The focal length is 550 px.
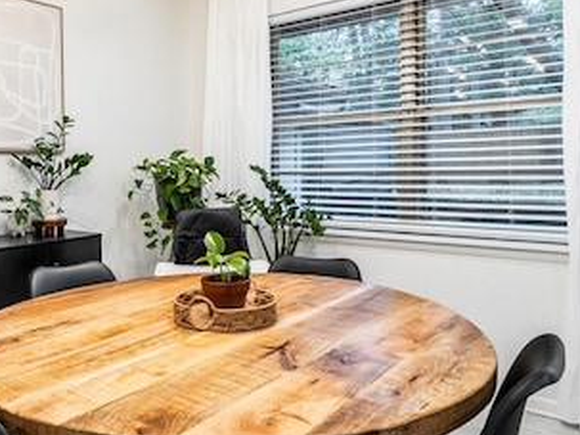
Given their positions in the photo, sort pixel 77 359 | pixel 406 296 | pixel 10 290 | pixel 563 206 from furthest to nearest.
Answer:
pixel 563 206
pixel 10 290
pixel 406 296
pixel 77 359

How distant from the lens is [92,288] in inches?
76.1

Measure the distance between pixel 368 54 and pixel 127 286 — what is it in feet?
7.21

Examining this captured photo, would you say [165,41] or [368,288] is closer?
[368,288]

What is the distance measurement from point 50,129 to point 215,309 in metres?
2.08

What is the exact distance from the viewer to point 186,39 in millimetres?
4002

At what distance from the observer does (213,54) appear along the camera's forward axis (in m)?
3.82

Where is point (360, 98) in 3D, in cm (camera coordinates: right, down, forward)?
(41, -74, 349)

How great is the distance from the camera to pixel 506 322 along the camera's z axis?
3118mm

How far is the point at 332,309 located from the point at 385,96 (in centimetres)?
199

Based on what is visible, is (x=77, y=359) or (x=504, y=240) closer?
(x=77, y=359)

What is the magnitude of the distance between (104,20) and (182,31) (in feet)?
2.49

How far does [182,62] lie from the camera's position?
3.98m

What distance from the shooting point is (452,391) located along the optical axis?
1146 mm

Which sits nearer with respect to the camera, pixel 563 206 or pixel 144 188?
pixel 563 206

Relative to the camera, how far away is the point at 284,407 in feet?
3.41

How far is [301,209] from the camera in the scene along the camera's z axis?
3.67 m

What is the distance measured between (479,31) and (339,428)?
2698mm

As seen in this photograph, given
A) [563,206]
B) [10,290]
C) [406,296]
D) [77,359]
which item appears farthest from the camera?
[563,206]

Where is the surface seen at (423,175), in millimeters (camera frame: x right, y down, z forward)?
(741, -254, 3347)

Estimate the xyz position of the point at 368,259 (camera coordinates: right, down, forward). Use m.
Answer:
(0.44, 0.24, 3.46)

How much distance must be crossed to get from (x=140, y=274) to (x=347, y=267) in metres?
1.82

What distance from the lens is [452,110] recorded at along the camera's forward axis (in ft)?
10.5
